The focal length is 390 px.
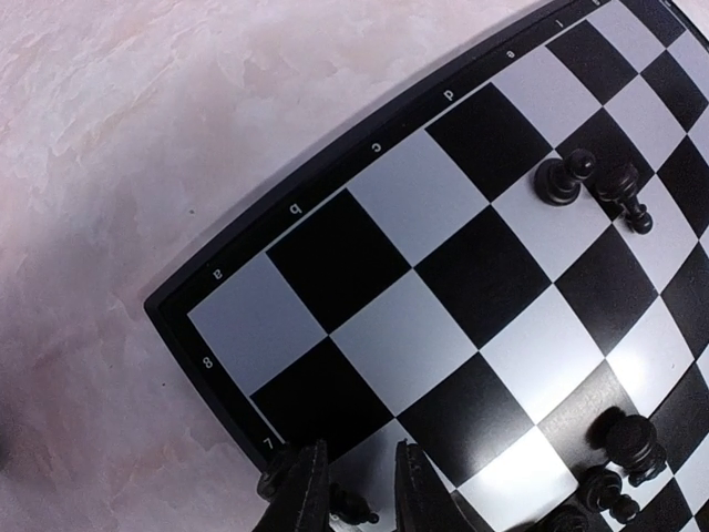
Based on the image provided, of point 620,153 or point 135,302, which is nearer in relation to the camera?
point 620,153

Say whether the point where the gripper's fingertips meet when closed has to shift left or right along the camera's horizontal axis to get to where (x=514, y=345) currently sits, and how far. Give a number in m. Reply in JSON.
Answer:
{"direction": "right", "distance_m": 0.046}

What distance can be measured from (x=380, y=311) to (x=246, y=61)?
4.57 inches

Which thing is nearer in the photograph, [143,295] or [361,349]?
[361,349]

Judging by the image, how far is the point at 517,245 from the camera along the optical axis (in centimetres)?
11.3

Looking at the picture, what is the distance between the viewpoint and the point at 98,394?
13.2 cm

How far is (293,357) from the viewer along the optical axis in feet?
0.373

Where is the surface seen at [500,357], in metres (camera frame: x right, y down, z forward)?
(0.043, 0.027, 0.110)

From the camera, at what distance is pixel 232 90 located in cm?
14.3

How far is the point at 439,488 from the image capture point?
7.0 centimetres

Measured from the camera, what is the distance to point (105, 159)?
0.144m

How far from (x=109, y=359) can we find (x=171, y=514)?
69 millimetres

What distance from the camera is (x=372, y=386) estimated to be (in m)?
0.111

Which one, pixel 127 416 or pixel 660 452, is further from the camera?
pixel 127 416

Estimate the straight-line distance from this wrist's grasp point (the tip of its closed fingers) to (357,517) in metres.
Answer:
0.027

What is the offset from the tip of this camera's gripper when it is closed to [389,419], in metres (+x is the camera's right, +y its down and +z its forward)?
(0.009, -0.005, 0.016)

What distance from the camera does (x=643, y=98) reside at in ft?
0.380

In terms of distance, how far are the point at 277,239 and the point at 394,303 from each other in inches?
1.58

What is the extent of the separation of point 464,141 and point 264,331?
8.6 cm

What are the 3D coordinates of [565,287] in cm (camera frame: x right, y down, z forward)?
(6.5, 0.7, 11.0)

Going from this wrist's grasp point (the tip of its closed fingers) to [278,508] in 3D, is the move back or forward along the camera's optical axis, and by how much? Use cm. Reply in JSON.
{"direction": "back", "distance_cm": 3.0}

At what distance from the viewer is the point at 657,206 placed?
0.111 m

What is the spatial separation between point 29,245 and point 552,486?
0.239 metres

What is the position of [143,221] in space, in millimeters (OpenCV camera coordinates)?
(-84, -18, 139)

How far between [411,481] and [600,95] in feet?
0.464
